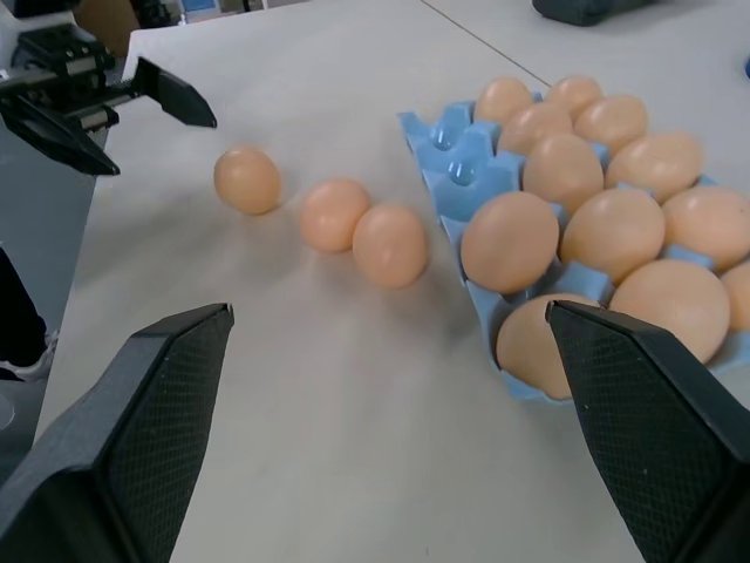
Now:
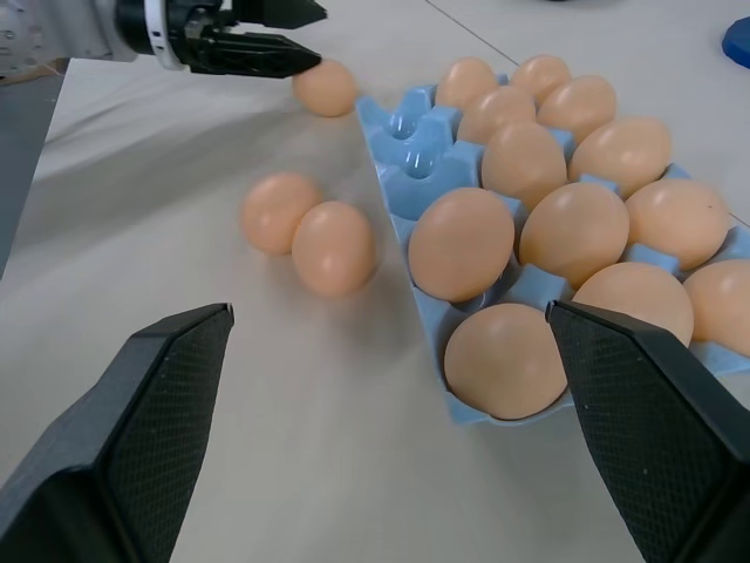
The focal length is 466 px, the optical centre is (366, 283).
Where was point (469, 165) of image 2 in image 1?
[511, 174]
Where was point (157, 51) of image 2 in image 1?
moved
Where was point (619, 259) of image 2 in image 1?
[657, 257]
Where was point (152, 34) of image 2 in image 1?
moved
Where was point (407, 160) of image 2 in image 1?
[449, 169]
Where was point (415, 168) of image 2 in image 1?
[457, 176]
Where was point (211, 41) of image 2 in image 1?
moved
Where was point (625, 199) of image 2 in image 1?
[661, 205]
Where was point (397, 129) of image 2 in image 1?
[438, 141]
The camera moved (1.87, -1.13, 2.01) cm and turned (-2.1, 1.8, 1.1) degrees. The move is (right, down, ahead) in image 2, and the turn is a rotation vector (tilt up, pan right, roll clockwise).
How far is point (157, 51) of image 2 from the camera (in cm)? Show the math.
Match in image 1: it moved, so can't triangulate
Estimated depth ≈ 30.7 cm
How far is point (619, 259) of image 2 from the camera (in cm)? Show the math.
Match in image 1: (657, 257)
Lens distortion: small
With the camera's turn undone = (657, 257) rotated by (2.1, -1.8, -1.1) degrees = (637, 235)
Parallax in y = 235 − 259 = -24 px
Pixels from centre = 235 − 283 = -48 px
Depth = (focal length × move down − pixels from centre × move ahead) ÷ parallax = (466 × (-1.13) − (-48) × 2.01) ÷ (-24) = (-526.58 − (-96.48)) ÷ (-24) = -430.1 ÷ (-24) = 17.9 cm
